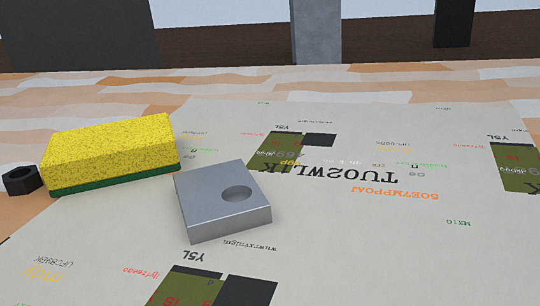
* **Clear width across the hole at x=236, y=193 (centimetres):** 2.1
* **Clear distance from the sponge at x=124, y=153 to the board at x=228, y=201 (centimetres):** 2.9
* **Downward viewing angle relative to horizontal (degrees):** 27
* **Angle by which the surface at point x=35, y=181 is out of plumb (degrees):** 0
